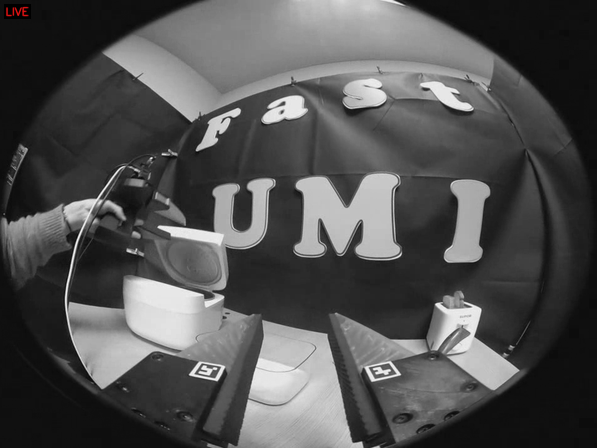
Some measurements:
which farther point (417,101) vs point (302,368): Point (417,101)
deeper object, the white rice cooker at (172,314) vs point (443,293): Point (443,293)
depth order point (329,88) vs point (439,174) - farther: Point (329,88)
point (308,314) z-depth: 66.1 cm
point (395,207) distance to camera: 56.0 cm
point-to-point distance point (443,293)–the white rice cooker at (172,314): 77.1 cm
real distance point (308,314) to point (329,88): 114.3 cm
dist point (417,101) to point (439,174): 41.1 cm
